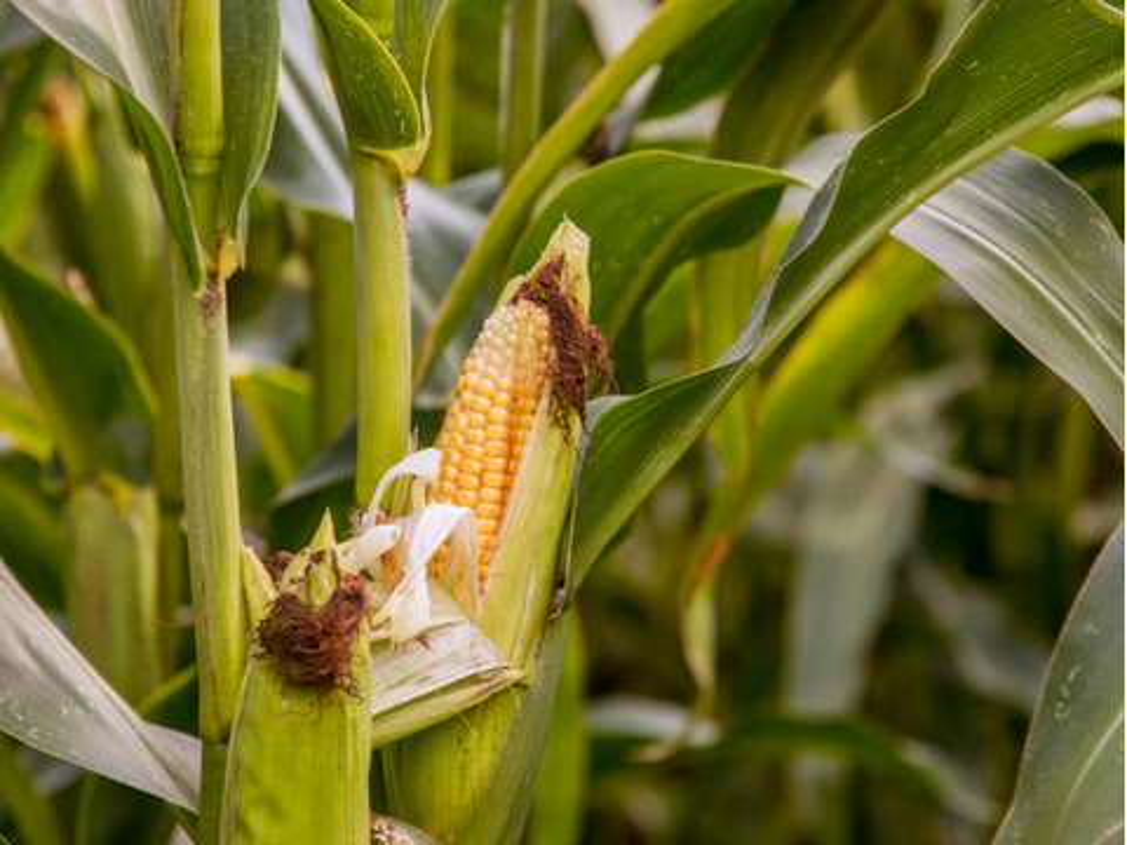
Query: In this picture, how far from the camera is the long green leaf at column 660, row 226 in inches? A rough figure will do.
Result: 33in.
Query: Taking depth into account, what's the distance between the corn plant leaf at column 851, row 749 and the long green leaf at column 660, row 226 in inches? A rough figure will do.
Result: 22in.
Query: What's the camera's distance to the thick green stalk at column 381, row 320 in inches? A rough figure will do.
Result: 28in.
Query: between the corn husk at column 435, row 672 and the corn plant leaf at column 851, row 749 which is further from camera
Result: The corn plant leaf.
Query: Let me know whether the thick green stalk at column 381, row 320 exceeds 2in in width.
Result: No.
